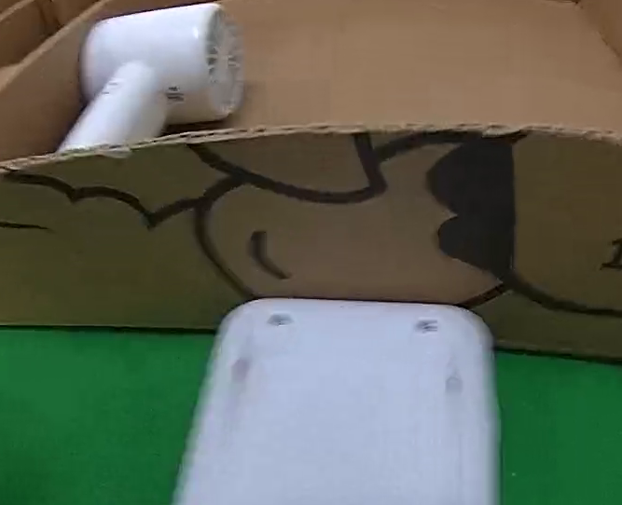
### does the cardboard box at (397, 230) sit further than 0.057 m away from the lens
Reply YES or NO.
YES

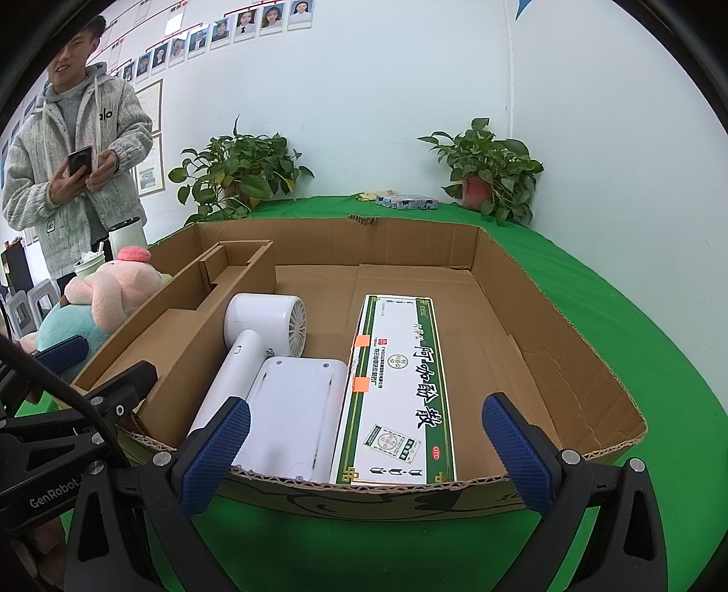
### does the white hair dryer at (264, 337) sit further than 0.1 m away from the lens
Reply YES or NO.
YES

